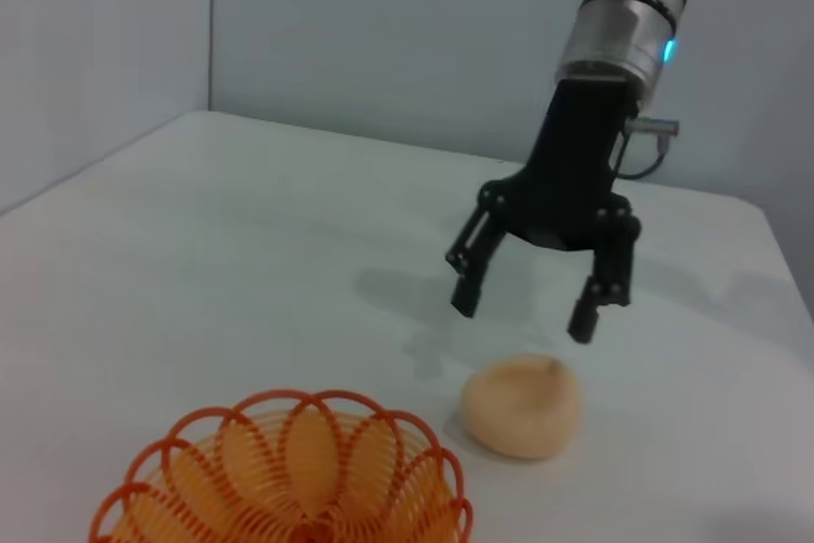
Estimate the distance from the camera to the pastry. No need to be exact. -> The depth of the pastry is 455 mm.
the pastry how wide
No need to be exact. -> The physical width of the pastry comes out to 63 mm.
